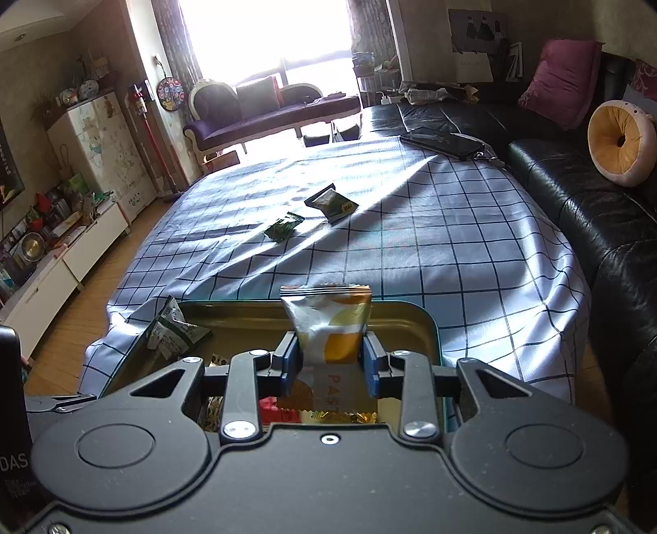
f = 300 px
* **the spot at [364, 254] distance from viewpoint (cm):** 35.3
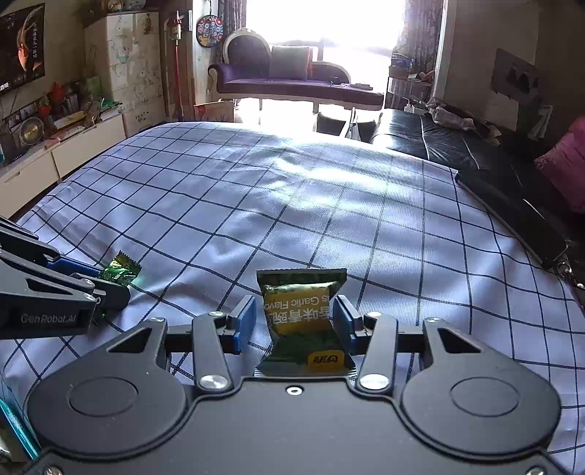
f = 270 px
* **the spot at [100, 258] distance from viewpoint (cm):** 18.2
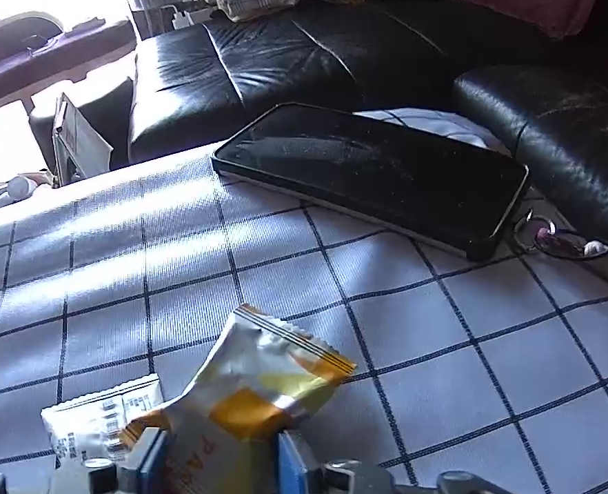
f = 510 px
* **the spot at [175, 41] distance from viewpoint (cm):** 167.6
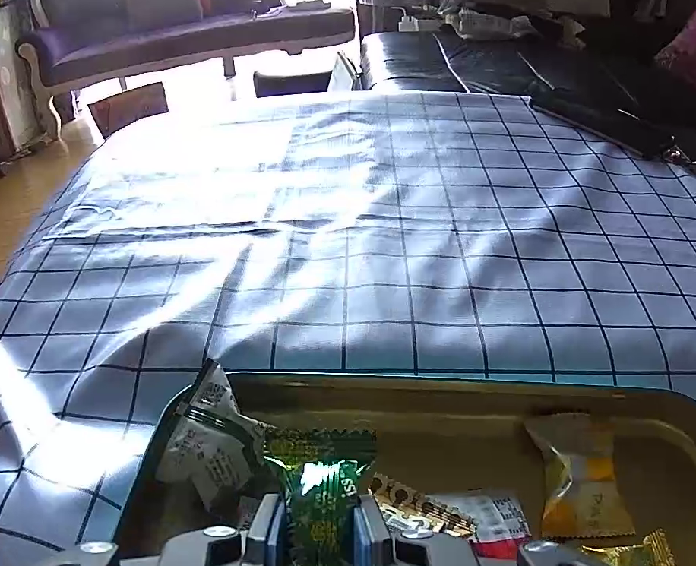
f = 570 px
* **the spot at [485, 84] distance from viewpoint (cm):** 151.2
